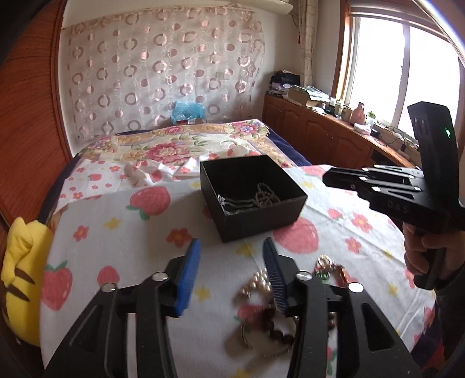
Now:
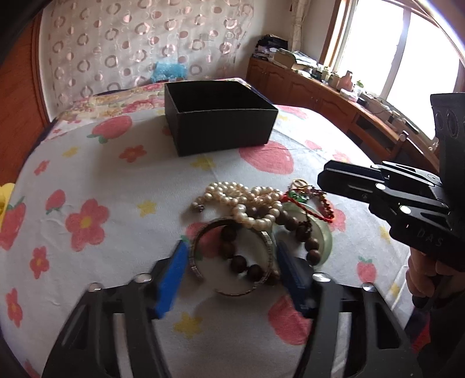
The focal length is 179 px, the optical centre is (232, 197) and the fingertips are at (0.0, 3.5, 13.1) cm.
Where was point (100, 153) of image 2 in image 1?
[144, 231]
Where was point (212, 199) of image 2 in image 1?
[256, 288]
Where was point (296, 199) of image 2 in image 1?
[320, 278]
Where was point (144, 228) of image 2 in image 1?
[203, 312]
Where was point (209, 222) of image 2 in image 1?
[254, 306]
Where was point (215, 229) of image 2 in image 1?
[259, 310]
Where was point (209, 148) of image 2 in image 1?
[248, 234]
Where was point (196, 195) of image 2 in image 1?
[243, 282]
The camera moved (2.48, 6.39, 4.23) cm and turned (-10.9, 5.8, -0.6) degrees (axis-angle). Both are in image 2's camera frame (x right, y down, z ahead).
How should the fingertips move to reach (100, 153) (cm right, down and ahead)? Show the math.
Match in image 1: (144, 231)
Lens distortion: too large to triangulate
Depth by eye ≈ 18.5 cm
Right of the camera ≈ -17.5 cm
Down from the camera ≈ -5.9 cm
From the fingertips = (right, down, depth) - fingertips = (-17.5, -5.9, 18.5) - (0.0, 3.5, 13.1) = (-17.5, -9.4, 5.4) cm
Between the fingers? no
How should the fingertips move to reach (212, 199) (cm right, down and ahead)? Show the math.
Match in image 1: (256, 288)
Lens distortion: too large to triangulate
Depth by eye ≈ 15.9 cm
Right of the camera = (x - centre x) · depth / focal length = (212 - 232) · 15.9 / 179 = -1.8 cm
Down from the camera = (y - centre y) · depth / focal length = (199 - 197) · 15.9 / 179 = 0.2 cm
From the fingertips = (right, down, depth) - fingertips = (-1.8, 0.2, 15.9) - (0.0, 3.5, 13.1) = (-1.8, -3.3, 2.8) cm
Between the fingers? no
